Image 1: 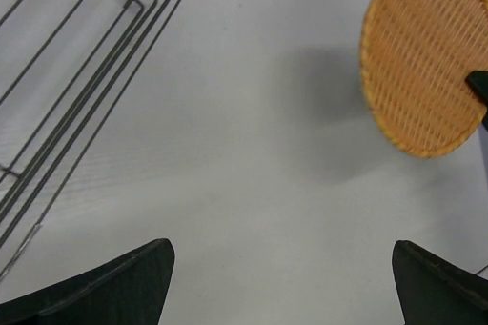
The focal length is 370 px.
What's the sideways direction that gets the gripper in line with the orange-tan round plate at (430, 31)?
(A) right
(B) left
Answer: A
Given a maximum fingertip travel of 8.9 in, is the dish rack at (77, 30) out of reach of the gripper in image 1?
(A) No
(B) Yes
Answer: B
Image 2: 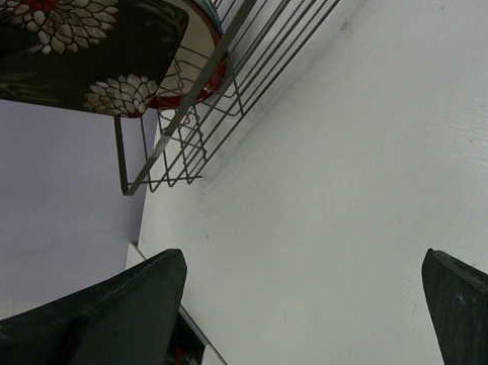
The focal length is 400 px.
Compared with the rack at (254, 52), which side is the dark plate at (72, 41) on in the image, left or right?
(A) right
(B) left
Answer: B
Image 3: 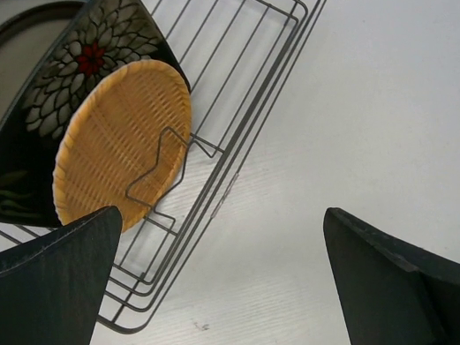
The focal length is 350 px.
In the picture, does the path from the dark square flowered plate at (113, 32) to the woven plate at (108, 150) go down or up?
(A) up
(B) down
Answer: B
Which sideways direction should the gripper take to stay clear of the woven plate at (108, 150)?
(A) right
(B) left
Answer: A
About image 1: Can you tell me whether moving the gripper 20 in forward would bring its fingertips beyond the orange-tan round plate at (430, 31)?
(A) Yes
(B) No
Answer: A
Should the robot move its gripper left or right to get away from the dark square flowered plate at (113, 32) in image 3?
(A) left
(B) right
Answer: B
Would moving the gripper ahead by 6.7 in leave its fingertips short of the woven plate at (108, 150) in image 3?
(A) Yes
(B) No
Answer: B
